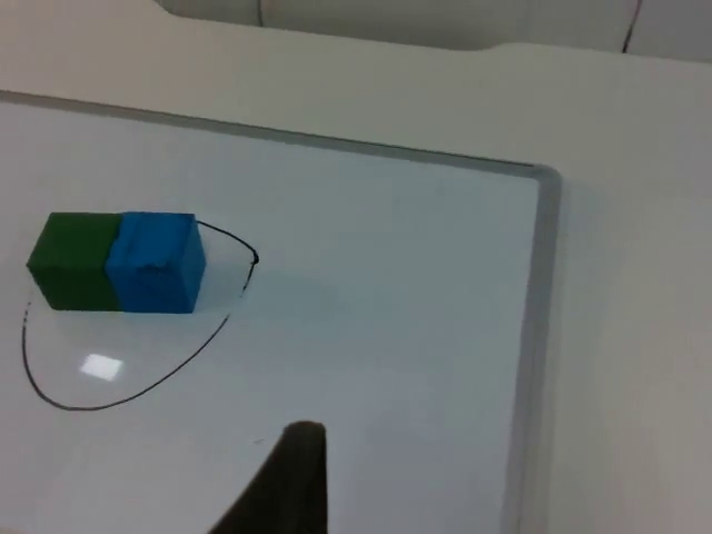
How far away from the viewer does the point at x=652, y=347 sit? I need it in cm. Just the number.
46.0
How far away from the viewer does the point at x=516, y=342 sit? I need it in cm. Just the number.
46.2
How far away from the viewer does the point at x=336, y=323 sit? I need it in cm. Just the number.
47.3
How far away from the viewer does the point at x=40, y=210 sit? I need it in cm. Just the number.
55.3
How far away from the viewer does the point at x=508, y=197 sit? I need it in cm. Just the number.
55.7
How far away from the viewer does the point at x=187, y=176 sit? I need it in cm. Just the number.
58.0
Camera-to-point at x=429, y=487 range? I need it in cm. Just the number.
39.3
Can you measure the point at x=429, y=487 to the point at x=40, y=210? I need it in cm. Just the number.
38.1
